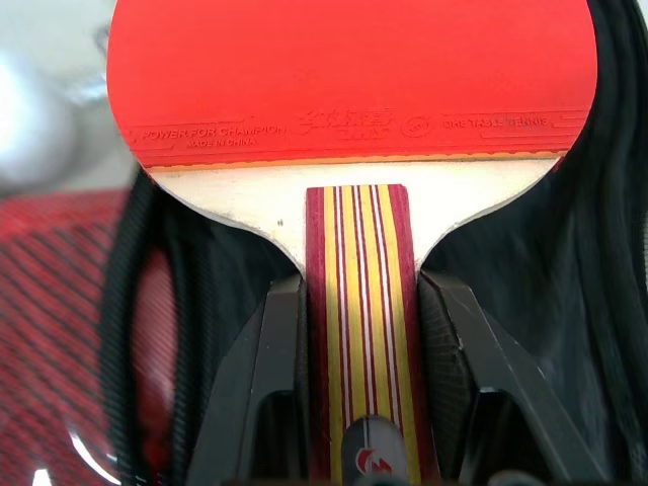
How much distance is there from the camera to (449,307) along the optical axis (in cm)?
7.2

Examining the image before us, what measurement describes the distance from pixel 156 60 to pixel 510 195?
102mm

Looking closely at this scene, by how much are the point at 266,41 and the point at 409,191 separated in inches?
2.28

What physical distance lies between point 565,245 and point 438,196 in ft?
0.175

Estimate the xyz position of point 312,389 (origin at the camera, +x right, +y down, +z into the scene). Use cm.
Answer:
(-0.1, 2.8, 7.7)

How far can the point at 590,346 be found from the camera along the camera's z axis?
0.113 m

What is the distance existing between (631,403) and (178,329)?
0.127 meters

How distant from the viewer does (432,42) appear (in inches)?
4.31

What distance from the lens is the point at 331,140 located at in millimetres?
105

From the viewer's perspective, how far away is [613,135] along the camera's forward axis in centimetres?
13.8

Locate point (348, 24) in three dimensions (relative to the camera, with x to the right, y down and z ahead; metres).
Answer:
(0.008, -0.061, 0.110)

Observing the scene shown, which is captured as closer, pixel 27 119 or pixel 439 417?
pixel 439 417

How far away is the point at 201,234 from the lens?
0.127 m

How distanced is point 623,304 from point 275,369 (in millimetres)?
110

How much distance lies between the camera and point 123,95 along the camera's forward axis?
4.25 inches

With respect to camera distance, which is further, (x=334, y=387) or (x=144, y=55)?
(x=144, y=55)

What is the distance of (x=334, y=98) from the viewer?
0.107 m

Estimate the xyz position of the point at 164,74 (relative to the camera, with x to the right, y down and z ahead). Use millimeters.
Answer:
(-43, -47, 109)

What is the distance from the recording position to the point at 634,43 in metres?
0.151

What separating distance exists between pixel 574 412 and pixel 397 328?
6.5 centimetres

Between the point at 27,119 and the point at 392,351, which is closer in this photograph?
the point at 392,351
